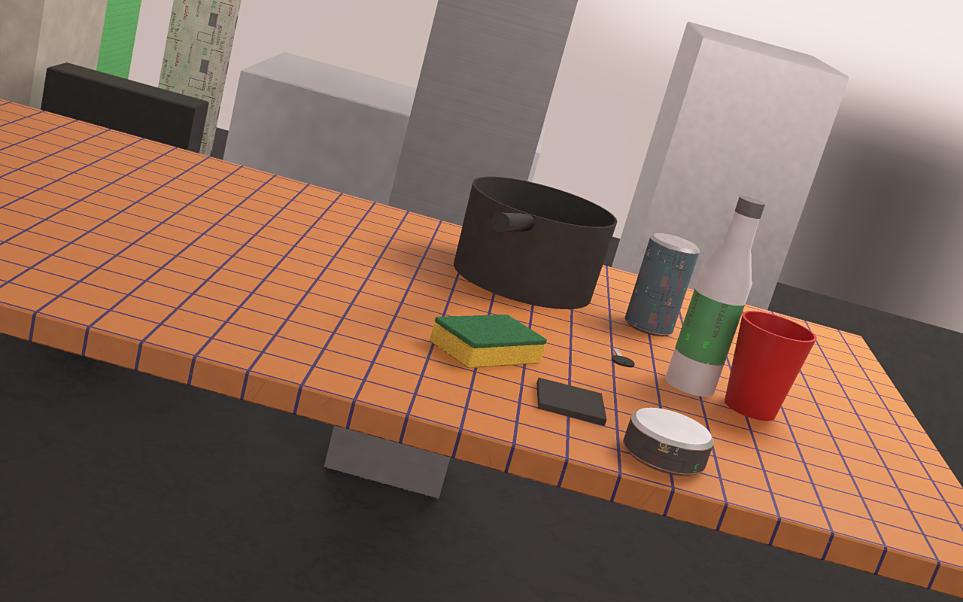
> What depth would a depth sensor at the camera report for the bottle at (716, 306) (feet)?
About 4.6 ft.
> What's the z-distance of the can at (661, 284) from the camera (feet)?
About 5.2 ft.
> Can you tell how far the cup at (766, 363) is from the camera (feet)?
About 4.5 ft.
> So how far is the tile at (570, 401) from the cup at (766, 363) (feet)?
About 0.8 ft.
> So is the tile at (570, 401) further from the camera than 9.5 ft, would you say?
Nope.
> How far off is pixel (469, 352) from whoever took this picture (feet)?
About 4.3 ft.
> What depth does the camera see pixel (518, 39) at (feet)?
About 8.6 ft.
